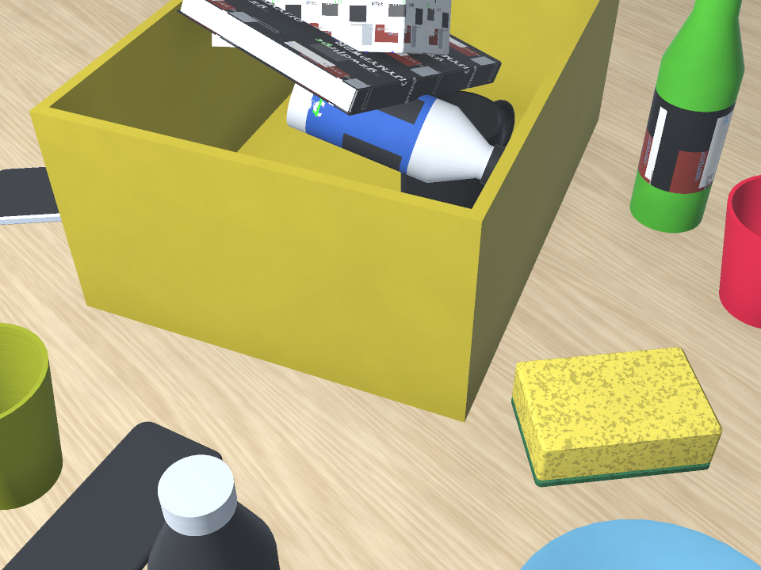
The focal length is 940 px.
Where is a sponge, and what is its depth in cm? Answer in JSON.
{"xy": [613, 416], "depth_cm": 57.8}
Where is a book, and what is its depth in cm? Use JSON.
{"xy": [337, 60], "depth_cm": 62.1}
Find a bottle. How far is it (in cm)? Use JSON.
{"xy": [402, 136], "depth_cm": 66.3}
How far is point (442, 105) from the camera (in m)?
0.67
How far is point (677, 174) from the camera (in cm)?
73.3
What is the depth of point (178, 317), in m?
0.68
